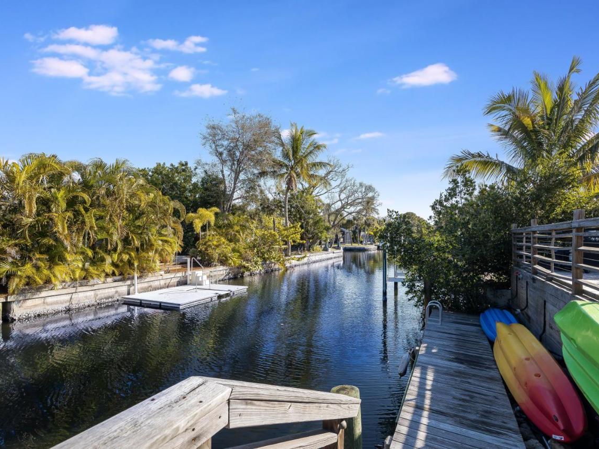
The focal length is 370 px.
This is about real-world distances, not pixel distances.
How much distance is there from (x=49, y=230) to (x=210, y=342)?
7.01m

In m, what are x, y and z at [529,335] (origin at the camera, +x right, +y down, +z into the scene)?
(3.60, 1.74, 5.82)

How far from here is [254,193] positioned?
3149 centimetres

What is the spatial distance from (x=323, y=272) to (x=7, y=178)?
65.3 ft

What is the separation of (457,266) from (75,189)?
516 inches

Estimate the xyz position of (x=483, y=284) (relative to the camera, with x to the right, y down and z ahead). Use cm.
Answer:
(512, 167, 1032)

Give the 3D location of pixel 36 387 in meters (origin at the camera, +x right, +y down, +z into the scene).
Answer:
(-5.06, 3.15, 7.21)

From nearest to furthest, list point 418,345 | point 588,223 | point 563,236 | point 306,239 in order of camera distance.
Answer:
point 588,223 < point 563,236 < point 418,345 < point 306,239

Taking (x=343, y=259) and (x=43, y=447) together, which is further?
(x=343, y=259)

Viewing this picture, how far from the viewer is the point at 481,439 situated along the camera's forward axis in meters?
4.02

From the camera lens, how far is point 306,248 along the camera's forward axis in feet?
129

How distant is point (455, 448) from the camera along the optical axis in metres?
3.86

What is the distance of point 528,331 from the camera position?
6139mm

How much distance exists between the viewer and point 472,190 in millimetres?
11100

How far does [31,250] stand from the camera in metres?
12.0

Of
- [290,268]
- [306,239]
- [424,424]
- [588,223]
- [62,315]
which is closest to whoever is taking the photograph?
[424,424]

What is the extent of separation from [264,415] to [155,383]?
278 inches

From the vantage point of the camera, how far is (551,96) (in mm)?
14532

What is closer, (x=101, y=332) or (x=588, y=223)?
(x=588, y=223)

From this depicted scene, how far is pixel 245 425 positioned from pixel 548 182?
481 inches

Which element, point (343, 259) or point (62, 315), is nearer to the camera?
point (62, 315)

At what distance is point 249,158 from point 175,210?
670 cm

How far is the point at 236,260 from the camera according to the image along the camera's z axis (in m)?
22.9
